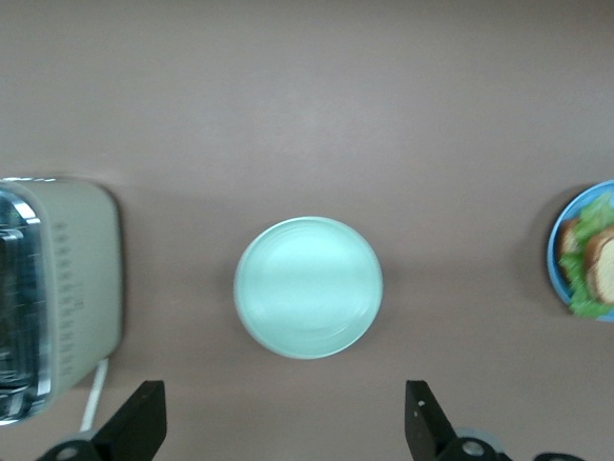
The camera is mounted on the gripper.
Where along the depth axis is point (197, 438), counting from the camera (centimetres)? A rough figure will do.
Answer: 61
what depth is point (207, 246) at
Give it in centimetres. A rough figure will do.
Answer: 58
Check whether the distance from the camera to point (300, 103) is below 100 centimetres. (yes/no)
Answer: yes
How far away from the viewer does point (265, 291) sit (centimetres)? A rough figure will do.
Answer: 58
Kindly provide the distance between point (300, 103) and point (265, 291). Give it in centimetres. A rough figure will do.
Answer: 26
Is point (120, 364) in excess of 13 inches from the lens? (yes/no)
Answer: yes
